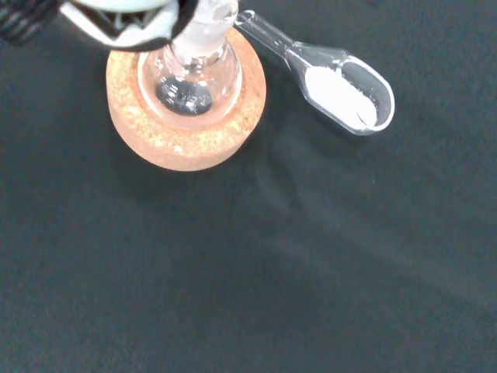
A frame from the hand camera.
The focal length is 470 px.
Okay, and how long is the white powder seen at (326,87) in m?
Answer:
0.05 m
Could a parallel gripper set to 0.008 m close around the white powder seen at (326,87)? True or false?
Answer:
False
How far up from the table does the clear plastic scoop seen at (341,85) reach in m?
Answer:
0.02 m
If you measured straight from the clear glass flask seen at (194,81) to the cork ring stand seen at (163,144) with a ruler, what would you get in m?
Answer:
0.03 m
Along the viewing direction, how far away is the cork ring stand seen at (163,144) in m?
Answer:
0.23 m
